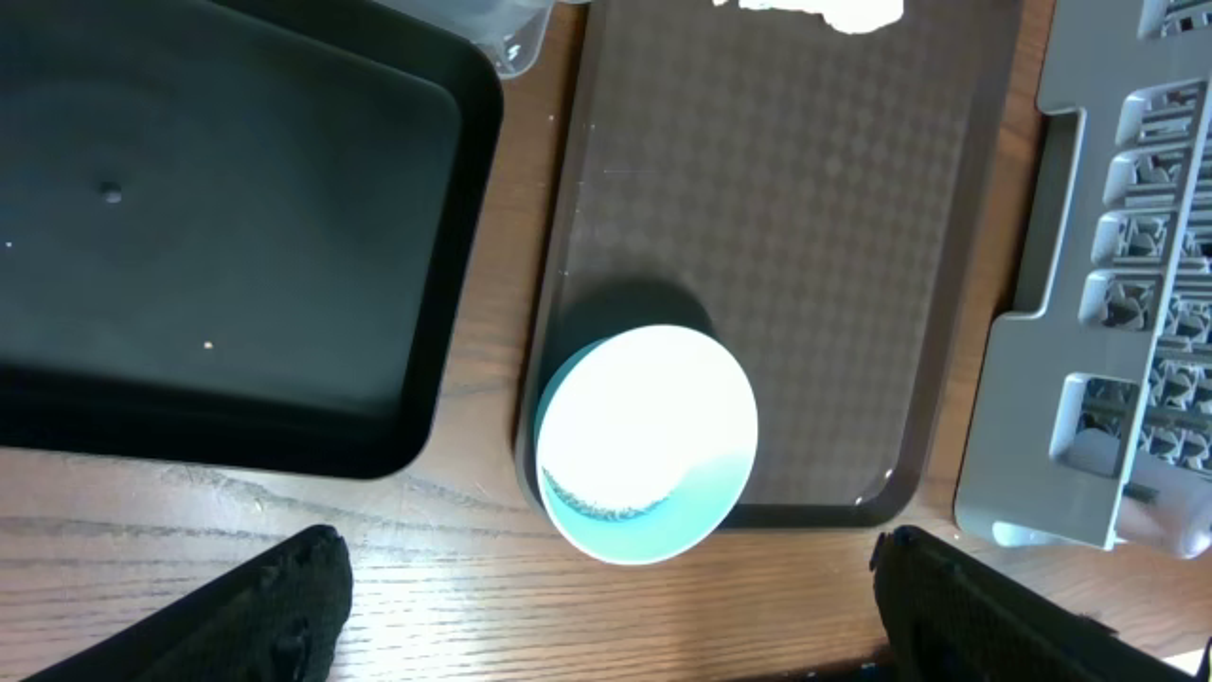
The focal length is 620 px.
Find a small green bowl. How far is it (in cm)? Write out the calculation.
Location: (648, 446)
Endpoints: (646, 326), (646, 563)
Size in pixels = 563 - 326 = 237 px
Actual size ≈ 12.3 cm
Depth = focal length × actual size / size in pixels = 620 × 12.3 / 237 = 32.2 cm
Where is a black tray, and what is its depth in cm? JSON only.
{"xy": [209, 226], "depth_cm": 25.2}
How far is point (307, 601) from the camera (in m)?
0.086
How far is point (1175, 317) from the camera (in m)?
0.434
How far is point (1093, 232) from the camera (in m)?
0.408
